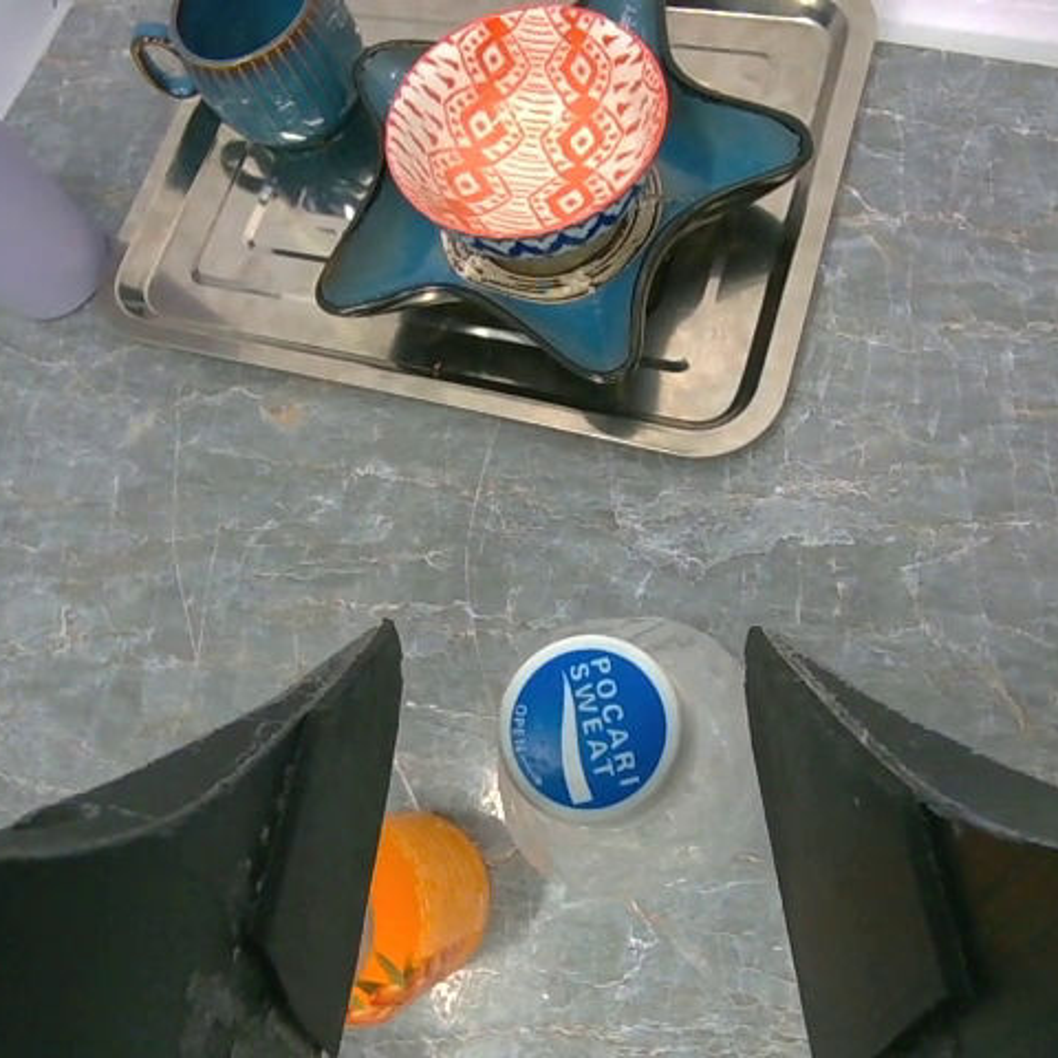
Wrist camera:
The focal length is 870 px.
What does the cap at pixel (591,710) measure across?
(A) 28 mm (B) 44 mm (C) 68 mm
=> A
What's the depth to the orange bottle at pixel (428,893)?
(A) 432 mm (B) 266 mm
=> B
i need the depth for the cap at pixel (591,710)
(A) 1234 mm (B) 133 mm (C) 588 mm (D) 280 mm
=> B
